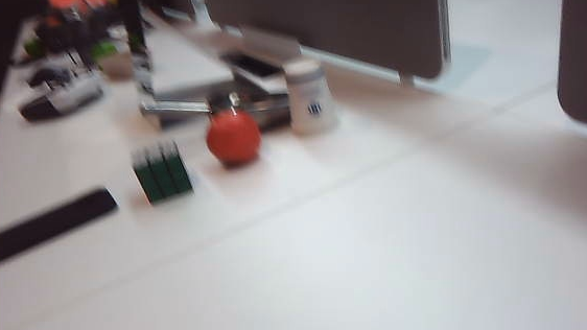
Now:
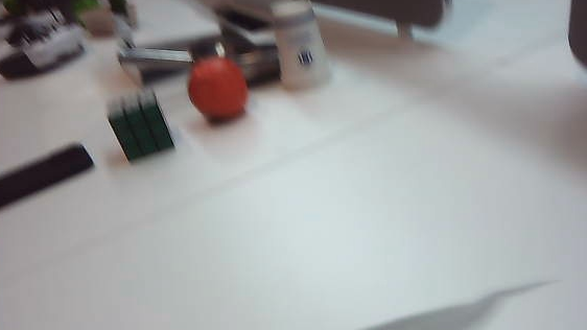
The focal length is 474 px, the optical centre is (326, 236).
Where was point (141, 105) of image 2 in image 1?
[164, 156]
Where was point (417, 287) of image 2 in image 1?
[420, 325]
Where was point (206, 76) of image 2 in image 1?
[223, 128]
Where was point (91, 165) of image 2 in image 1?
[115, 207]
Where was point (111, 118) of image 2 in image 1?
[136, 168]
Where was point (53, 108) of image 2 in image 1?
[76, 150]
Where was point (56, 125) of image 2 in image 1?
[80, 168]
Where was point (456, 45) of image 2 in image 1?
[455, 93]
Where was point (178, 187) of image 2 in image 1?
[197, 229]
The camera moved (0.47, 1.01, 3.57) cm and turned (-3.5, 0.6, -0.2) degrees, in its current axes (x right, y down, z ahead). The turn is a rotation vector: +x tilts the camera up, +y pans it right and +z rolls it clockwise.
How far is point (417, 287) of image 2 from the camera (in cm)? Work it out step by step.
Same point in image 1: (420, 325)
Lens distortion: small
With the camera's turn undone = (420, 325) rotated by (3.5, -0.6, 0.2) degrees = (414, 295)
Disparity in y = 295 - 287 = 8 px, too small to triangulate
Estimated depth ≈ 32.4 cm
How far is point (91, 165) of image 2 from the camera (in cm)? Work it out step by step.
Same point in image 1: (115, 207)
Lens distortion: small
With the camera's turn undone = (115, 207) rotated by (3.5, -0.6, 0.2) degrees = (108, 177)
Disparity in x = 108 - 91 = 17 px
Pixels from centre = 108 - 326 = -218 px
Depth = (focal length * move right - pixels from centre * move ahead) / disparity = (474 * 0.47 - (-218) * 3.57) / 17 = (222.78 - (-778.26)) / 17 = 1001.04 / 17 = 58.9 cm
